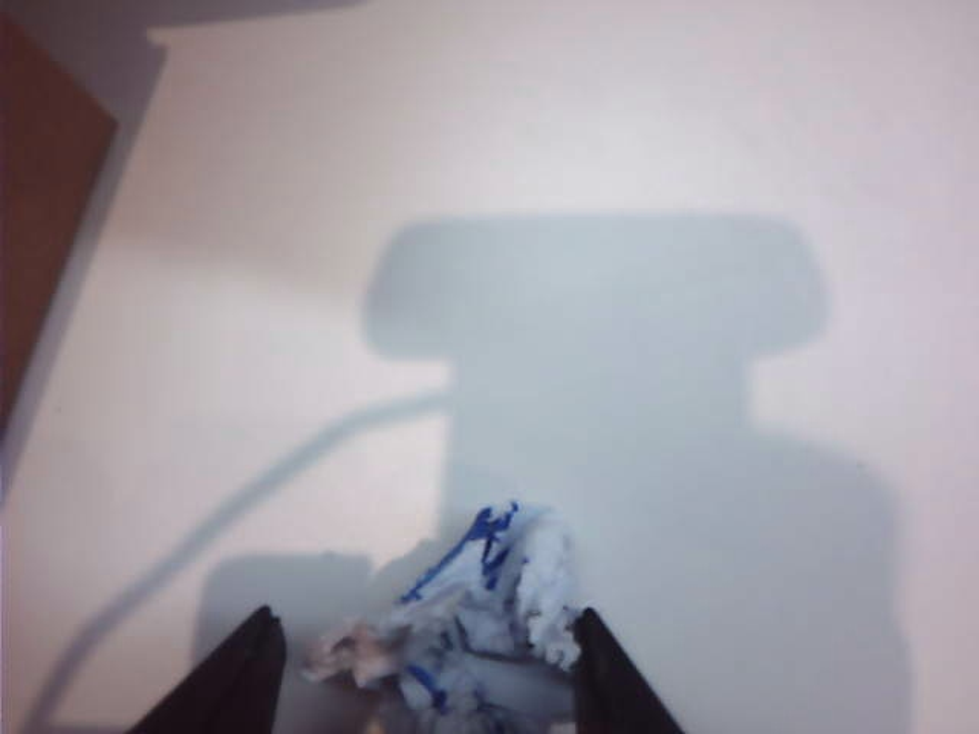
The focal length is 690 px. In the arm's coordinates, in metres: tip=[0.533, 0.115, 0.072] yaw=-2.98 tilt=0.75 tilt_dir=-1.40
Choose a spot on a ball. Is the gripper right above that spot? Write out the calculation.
Ball: pixel (476, 626)
Where the gripper would land: (444, 617)
Offset right in the image ≈ 0.005 m
Offset up in the image ≈ -0.001 m
Image right, in the arm's axes = (cos(yaw), sin(yaw)) = (cos(-2.98), sin(-2.98)) = (-0.987, -0.161)
Image up, in the arm's axes = (-sin(yaw), cos(yaw)) = (0.161, -0.987)
Move = offset right × image right + offset up × image up = 0.005 × (-0.987, -0.161) + (-0.001) × (0.161, -0.987) = (-0.005, 0.000) m
Goal = tip + move = (0.533, 0.115) + (-0.005, 0.000) = (0.528, 0.115) m
Length of the move = √((-0.005)² + 0.000²) = 0.005 m
Lined up (within 0.02 m)? 0.005 < 0.02, so yes
